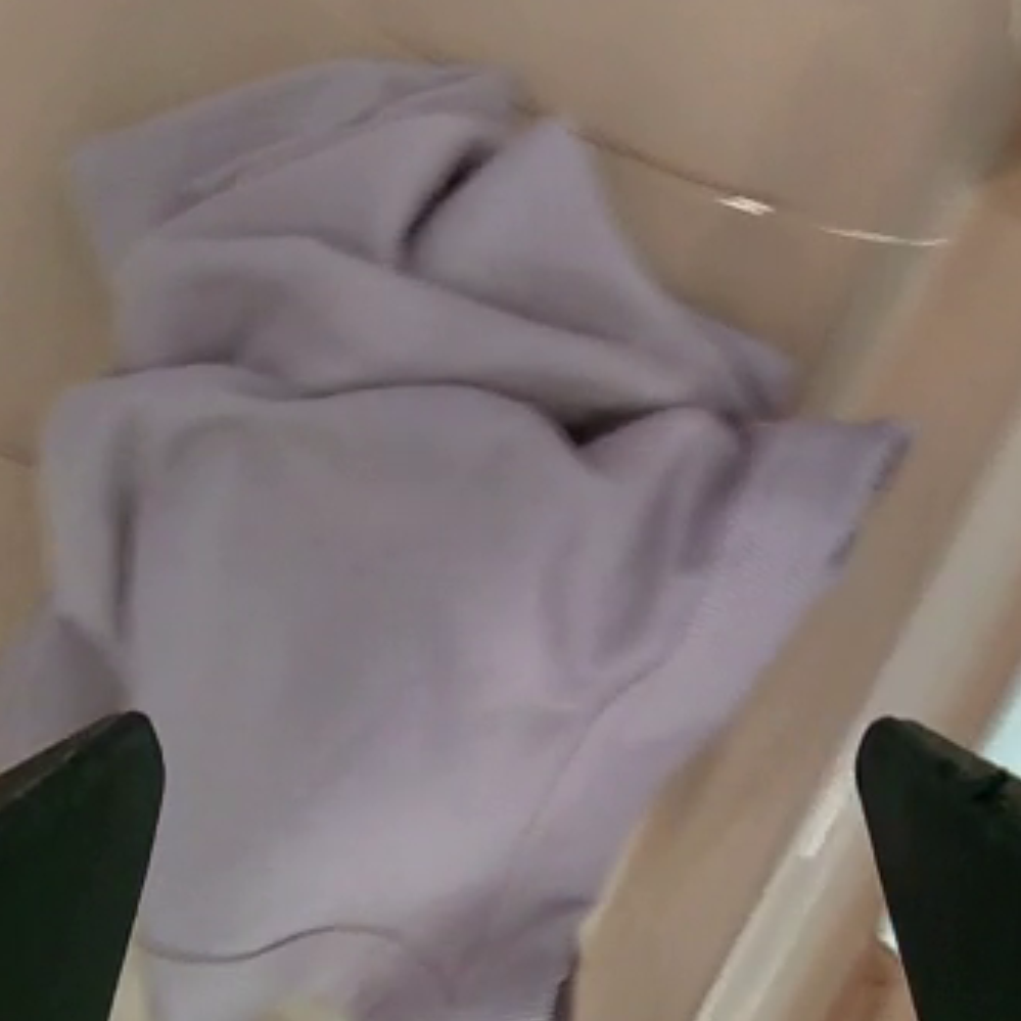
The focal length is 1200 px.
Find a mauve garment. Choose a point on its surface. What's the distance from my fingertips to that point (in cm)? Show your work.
Where the fingertips would meet: pixel (519, 740), depth ≈ 14.9 cm
Mauve garment: pixel (439, 525), depth ≈ 25.3 cm
Forward = object depth - fingertip depth = 25.3 - 14.9 = 10.4 cm
Right of the fingertips ≈ -1.8 cm
Down from the fingertips ≈ -3.2 cm
Straight-line distance = sqrt(forward^2 + right^2 + down^2) = sqrt(10.4^2 + (-1.8)^2 + (-3.2)^2) = 11.0 cm
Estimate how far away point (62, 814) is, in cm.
11.3
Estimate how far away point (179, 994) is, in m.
0.27
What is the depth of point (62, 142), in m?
0.32
